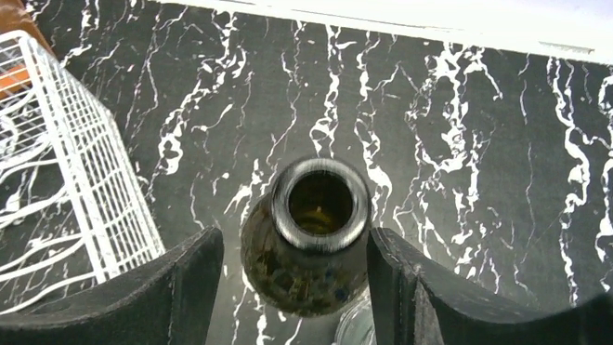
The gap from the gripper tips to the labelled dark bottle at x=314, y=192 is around 3.1 cm.
